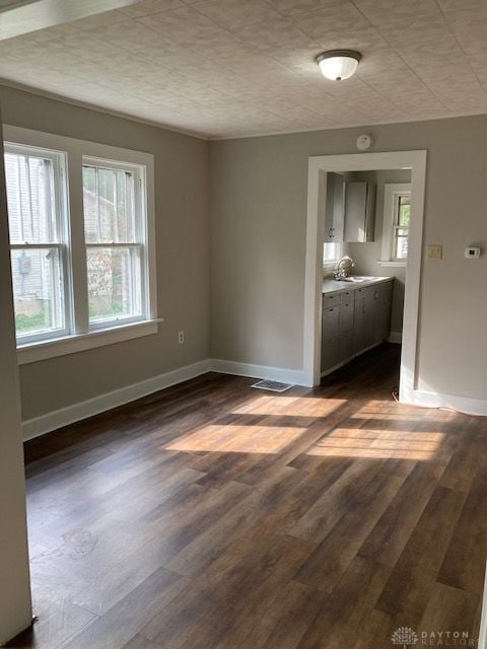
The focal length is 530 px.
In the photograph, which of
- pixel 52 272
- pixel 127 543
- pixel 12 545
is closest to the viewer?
pixel 12 545

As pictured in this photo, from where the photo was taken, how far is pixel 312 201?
485cm

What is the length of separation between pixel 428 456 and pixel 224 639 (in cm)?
208

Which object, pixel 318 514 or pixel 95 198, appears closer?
pixel 318 514

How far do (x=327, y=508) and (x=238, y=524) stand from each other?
0.51 metres

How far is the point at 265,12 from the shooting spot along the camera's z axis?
220 centimetres

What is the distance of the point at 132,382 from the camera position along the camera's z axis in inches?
183

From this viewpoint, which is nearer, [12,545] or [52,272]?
[12,545]

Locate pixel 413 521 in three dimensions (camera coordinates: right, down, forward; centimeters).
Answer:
(88, 102, 274)

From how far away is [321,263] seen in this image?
4.96 m

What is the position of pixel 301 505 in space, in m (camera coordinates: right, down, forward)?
(0.32, 0.99, 2.90)

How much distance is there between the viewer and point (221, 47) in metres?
2.60

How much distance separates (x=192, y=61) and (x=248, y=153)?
2.33 m

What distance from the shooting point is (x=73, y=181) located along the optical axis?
3.86 m

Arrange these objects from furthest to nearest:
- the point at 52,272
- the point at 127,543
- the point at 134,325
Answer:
the point at 134,325, the point at 52,272, the point at 127,543

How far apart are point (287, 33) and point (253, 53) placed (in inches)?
12.1

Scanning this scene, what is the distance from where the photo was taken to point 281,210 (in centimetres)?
504

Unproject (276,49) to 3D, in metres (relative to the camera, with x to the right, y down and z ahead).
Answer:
(0.16, -1.36, 2.63)

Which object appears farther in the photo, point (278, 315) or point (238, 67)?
point (278, 315)

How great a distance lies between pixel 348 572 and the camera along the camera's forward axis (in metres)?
2.32

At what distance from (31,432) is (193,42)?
8.99ft

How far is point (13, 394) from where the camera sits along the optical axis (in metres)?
1.88

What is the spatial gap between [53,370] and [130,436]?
74 cm
